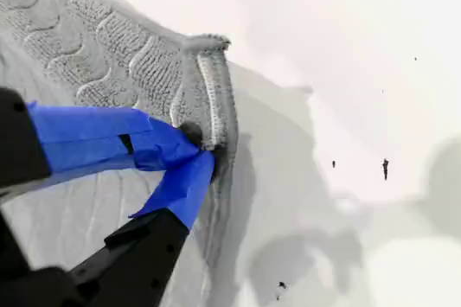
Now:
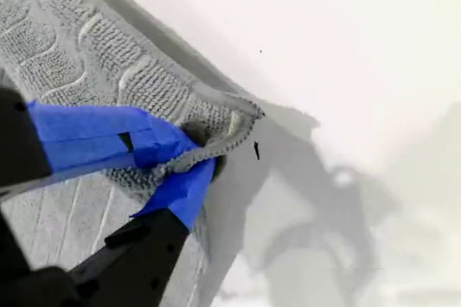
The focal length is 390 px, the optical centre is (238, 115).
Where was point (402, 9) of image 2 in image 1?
out of view
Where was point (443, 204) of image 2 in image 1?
out of view
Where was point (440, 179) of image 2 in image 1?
out of view
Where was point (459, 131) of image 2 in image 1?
out of view
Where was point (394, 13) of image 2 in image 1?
out of view
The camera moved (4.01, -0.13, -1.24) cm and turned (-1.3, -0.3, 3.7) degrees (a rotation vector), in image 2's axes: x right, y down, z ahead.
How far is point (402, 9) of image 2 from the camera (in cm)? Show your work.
Match in image 1: out of view, so can't triangulate
Depth ≈ 14.4 cm
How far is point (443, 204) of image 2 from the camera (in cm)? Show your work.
Match in image 1: out of view, so can't triangulate
Depth ≈ 16.1 cm
